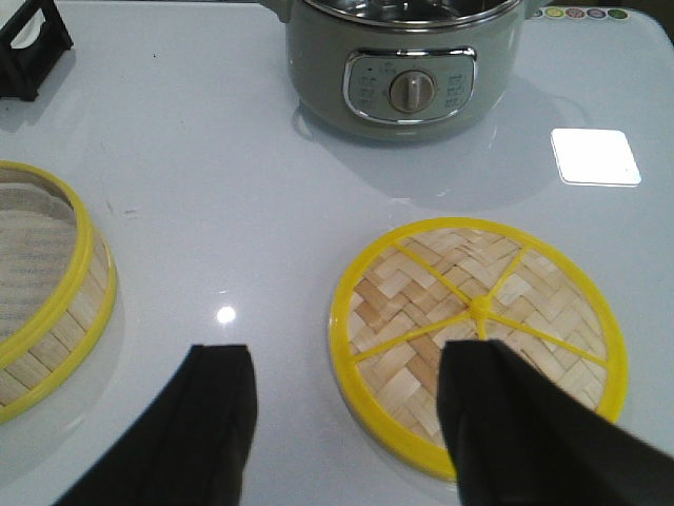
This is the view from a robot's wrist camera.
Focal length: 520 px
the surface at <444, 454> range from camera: 341 mm
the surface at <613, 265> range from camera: 457 mm
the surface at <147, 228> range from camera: 489 mm
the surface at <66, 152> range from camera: 555 mm
